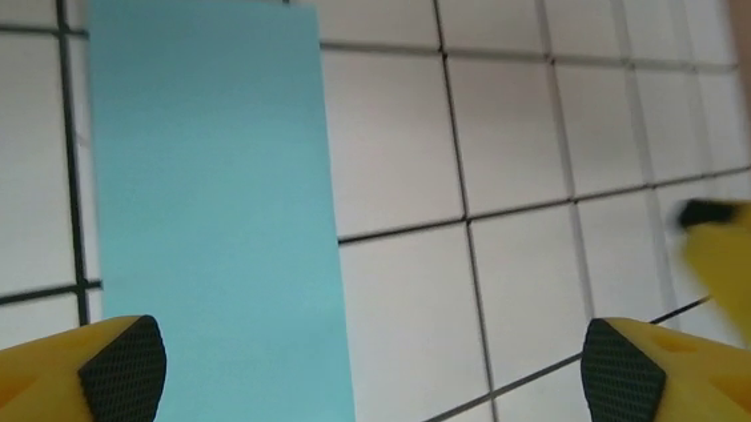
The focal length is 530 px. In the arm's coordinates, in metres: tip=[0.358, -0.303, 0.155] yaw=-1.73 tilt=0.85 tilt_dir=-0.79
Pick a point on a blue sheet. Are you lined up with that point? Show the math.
Blue sheet: at (217, 245)
Spot straight below the gripper: (168, 291)
Offset right in the picture ~ 0.019 m
Offset up in the picture ~ 0.018 m
Picture right, in the arm's axes = (cos(yaw), sin(yaw)) = (cos(-1.73), sin(-1.73)) = (-0.159, -0.987)
Picture up, in the arm's axes = (-sin(yaw), cos(yaw)) = (0.987, -0.159)
Move = offset right * picture right + offset up * picture up = 0.019 * (-0.159, -0.987) + 0.018 * (0.987, -0.159) = (0.015, -0.022) m
Goal = tip + move = (0.358, -0.303) + (0.015, -0.022) = (0.373, -0.325) m
Distance to move = sqrt(0.015**2 + (-0.022)**2) = 0.027 m
Lined up (within 0.02 m)? 0.027 >= 0.02, so no
